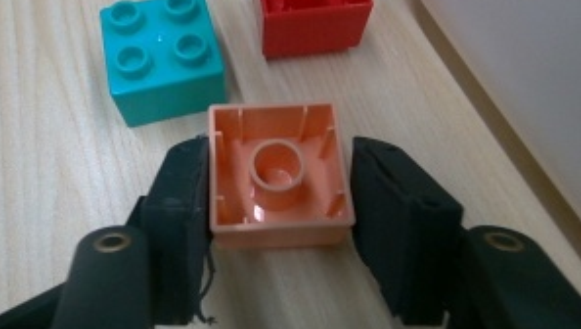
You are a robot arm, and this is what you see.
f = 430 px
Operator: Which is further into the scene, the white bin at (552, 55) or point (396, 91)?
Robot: point (396, 91)
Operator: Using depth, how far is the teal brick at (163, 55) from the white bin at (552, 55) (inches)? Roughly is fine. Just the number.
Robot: 4
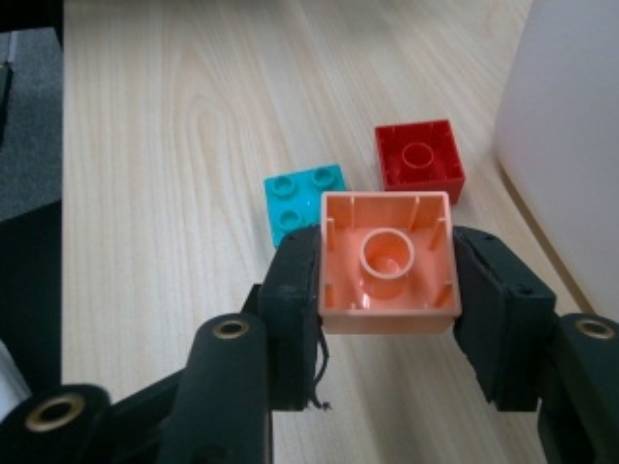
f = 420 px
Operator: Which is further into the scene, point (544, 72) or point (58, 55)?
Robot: point (58, 55)
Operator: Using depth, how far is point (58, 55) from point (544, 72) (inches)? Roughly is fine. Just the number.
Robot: 56
